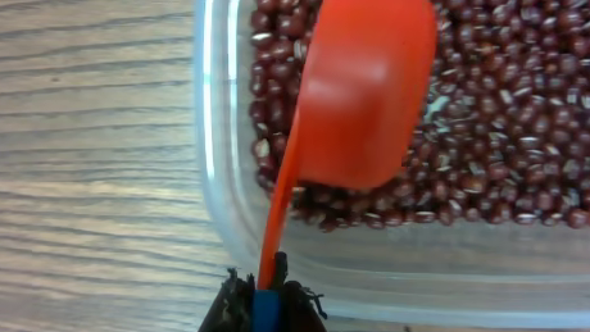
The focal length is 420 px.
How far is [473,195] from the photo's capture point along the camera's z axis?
0.153 meters

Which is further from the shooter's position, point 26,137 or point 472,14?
point 26,137

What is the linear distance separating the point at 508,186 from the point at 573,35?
0.181 feet

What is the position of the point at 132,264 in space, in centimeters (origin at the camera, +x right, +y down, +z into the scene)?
(-7.3, 4.4, 18.5)

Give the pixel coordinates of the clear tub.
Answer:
[216,113]

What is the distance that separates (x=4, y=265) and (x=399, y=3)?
20.0cm

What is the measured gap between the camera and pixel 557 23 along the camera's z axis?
143 mm

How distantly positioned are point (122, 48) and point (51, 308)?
0.124m

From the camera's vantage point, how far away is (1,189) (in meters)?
0.181

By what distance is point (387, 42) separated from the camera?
0.102m

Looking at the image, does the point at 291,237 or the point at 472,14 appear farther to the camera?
the point at 291,237

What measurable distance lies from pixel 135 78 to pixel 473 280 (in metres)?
0.168

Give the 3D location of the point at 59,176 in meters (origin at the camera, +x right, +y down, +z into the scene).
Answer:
(-0.105, 0.005, 0.179)

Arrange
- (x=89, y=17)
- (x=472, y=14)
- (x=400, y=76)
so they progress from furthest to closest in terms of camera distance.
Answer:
(x=89, y=17), (x=472, y=14), (x=400, y=76)

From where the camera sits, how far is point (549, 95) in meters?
0.147

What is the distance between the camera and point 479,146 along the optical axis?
15.4 centimetres

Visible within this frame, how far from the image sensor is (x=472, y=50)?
0.148m

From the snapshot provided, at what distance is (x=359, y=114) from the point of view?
10.5cm
